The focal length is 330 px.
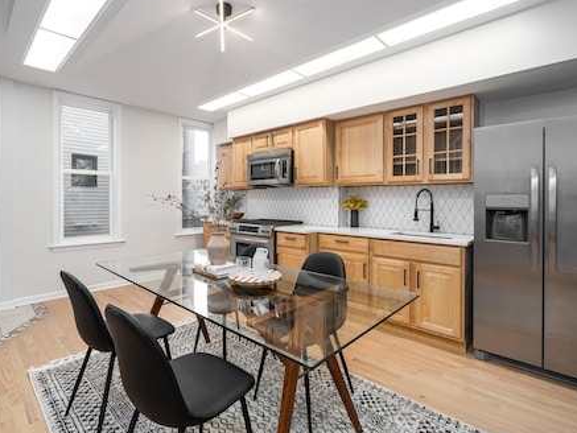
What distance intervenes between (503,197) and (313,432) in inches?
83.2

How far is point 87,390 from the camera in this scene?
6.86ft

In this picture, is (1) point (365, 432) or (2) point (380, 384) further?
(2) point (380, 384)

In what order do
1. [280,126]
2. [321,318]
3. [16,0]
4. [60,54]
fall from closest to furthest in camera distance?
[321,318] → [16,0] → [60,54] → [280,126]

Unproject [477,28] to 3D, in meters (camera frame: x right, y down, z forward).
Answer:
(1.48, -1.50, 2.61)

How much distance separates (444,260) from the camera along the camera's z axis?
2.87 m

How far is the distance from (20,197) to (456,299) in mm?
4695

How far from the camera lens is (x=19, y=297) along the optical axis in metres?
3.63

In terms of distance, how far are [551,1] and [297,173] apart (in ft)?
8.68

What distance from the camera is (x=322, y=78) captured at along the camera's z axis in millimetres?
3626

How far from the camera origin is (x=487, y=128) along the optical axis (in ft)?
8.55

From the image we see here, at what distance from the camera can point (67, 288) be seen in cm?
166

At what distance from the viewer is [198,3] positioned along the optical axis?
2163 millimetres

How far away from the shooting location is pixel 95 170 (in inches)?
168

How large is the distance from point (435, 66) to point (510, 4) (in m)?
0.63

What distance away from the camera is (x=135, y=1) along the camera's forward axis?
207cm

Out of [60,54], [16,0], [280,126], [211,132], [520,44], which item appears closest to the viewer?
[16,0]

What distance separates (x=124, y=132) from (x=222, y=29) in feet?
9.43

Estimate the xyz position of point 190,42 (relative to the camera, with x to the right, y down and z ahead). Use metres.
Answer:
(-0.88, -1.54, 2.75)

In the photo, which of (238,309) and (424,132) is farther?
(424,132)

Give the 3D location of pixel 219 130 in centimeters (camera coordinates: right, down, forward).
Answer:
(-122, -152, 552)

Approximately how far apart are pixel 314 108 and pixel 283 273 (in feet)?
7.18
